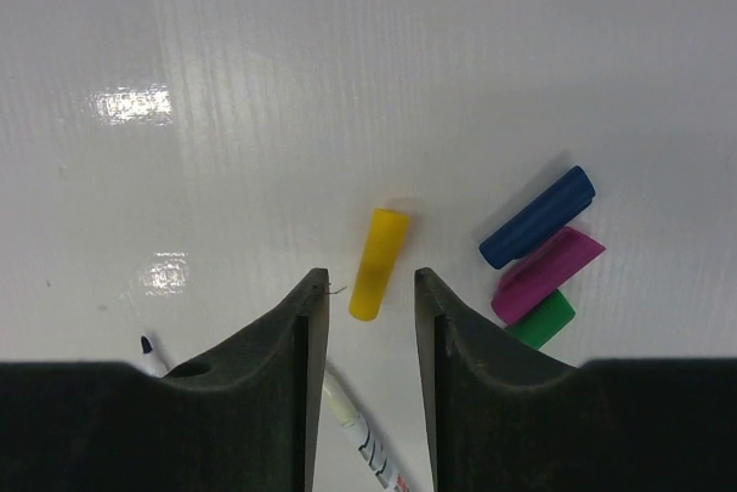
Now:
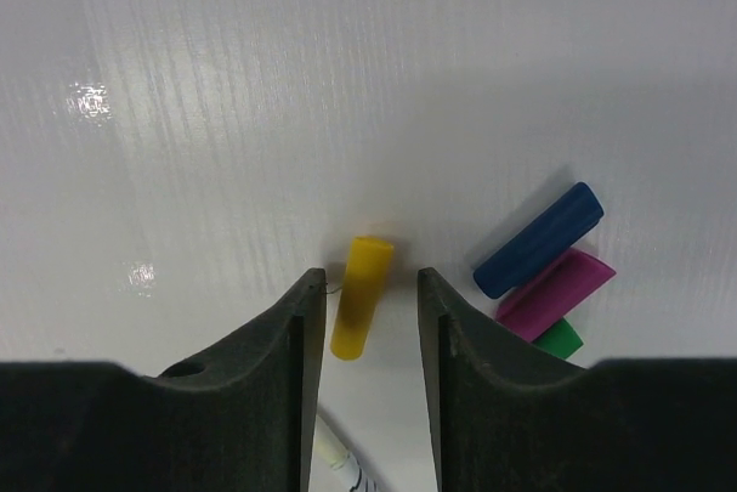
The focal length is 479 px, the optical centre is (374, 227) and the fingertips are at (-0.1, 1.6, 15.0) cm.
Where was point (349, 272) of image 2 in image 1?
[369, 238]
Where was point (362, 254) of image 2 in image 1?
[381, 223]
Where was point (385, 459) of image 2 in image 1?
[391, 422]
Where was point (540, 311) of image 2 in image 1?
[538, 283]
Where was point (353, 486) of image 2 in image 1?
[362, 445]
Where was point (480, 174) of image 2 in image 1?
[488, 157]
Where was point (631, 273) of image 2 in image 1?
[621, 250]
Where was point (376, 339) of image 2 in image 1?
[391, 301]
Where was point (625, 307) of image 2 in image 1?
[615, 281]
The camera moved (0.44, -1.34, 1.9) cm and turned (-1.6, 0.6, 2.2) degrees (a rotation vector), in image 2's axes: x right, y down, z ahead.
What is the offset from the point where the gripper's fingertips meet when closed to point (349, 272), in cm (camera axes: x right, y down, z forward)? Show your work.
In image 1: (369, 238)
Lens distortion: small
Without the rotation = (369, 238) rotated by (1.6, -0.6, -2.2) degrees = (364, 225)
Parallax in y = 225 − 272 = -47 px
Pixels from centre = 225 − 227 = -2 px
Depth = (focal length × move down − pixels from centre × move ahead) / parallax = (479 × (-1.34) − (-2) × 1.9) / (-47) = (-641.86 − (-3.8)) / (-47) = -638.06 / (-47) = 13.6 cm
Right of the camera = (x − centre x) × depth / focal length = (349 − 374) × 13.6 / 479 = -0.7 cm
Down from the camera = (y − centre y) × depth / focal length = (272 − 227) × 13.6 / 479 = 1.3 cm
From the fingertips = (right, down, depth) − fingertips = (-0.7, 1.3, 13.6) − (-0.1, 1.6, 15.0) = (-0.6, -0.3, -1.4) cm
Is that point where the fingertips would close? maybe
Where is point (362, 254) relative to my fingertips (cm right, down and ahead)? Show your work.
In image 1: (381, 223)
Lens distortion: small
Without the rotation = (381, 223) rotated by (1.6, -0.6, -2.2) degrees = (376, 209)
Parallax in y = 209 − 254 = -45 px
Pixels from centre = 209 − 227 = -18 px
Depth = (focal length × move down − pixels from centre × move ahead) / parallax = (479 × (-1.34) − (-18) × 1.9) / (-45) = (-641.86 − (-34.2)) / (-45) = -607.66 / (-45) = 13.5 cm
Right of the camera = (x − centre x) × depth / focal length = (362 − 374) × 13.5 / 479 = -0.3 cm
Down from the camera = (y − centre y) × depth / focal length = (254 − 227) × 13.5 / 479 = 0.8 cm
From the fingertips = (right, down, depth) − fingertips = (-0.3, 0.8, 13.5) − (-0.1, 1.6, 15.0) = (-0.2, -0.8, -1.5) cm
Is that point where the fingertips would close? maybe
